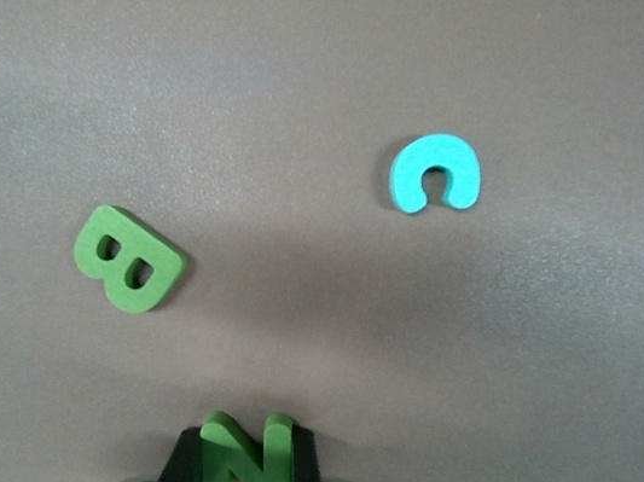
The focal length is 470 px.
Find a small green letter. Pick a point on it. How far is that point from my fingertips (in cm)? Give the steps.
Where the fingertips would meet: at (246, 472), depth ≈ 16.4 cm
Small green letter: at (111, 228), depth ≈ 13.9 cm
Forward = object depth - fingertip depth = 13.9 - 16.4 = -2.5 cm
Right of the fingertips ≈ -3.8 cm
Down from the fingertips ≈ -8.2 cm
Total distance = √(forward² + right² + down²) = √((-2.5)² + (-3.8)² + (-8.2)²) = 9.4 cm
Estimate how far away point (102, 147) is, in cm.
14.2
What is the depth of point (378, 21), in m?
0.134
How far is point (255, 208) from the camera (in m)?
0.144
